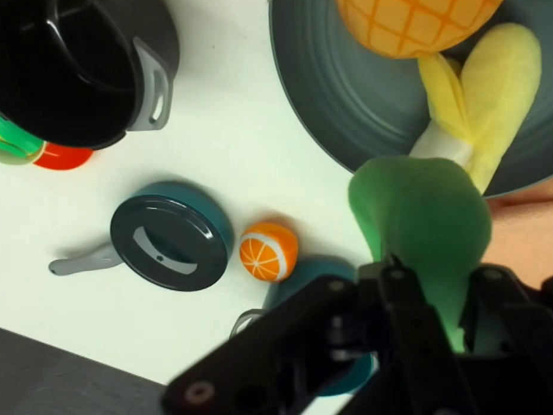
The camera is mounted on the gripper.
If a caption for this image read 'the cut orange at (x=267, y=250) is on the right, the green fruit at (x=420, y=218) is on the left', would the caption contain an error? yes
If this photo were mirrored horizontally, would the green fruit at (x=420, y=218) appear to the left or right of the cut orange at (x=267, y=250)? left
